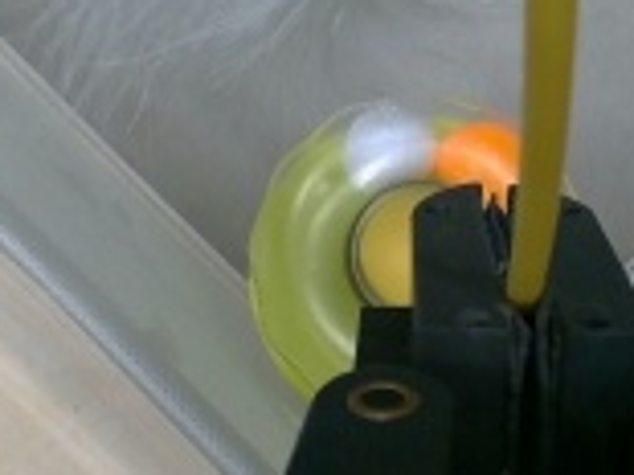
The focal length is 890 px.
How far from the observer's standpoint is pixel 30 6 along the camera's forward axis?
1.143 feet

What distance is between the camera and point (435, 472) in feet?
0.21

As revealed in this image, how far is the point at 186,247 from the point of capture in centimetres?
33.6

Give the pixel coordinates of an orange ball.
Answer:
(484, 149)

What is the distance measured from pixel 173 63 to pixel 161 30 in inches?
0.53

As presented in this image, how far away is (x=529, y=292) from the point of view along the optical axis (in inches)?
3.41

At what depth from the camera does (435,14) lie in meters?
0.34

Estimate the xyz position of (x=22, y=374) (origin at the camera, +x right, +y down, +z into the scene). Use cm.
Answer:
(-10.9, 5.1, 35.0)

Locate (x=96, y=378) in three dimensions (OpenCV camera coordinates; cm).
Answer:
(-8.2, 5.3, 34.8)

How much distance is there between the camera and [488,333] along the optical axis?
8.1 cm

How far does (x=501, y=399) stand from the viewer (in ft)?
0.27

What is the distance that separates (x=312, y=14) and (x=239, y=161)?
63 mm

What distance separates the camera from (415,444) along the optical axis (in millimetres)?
69

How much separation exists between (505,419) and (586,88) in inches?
10.73

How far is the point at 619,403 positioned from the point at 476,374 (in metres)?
0.01
